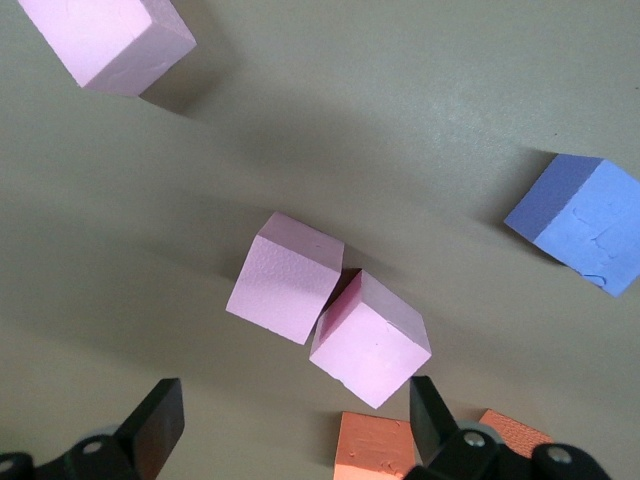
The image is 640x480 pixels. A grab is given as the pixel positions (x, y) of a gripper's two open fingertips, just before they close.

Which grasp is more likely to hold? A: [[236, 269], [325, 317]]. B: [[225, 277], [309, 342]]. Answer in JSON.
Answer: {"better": "A", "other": "blocked"}

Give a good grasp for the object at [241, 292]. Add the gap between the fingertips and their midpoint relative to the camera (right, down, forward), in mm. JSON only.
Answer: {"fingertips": [[239, 250], [340, 299]], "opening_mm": 81, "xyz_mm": [-23, 24, 280]}

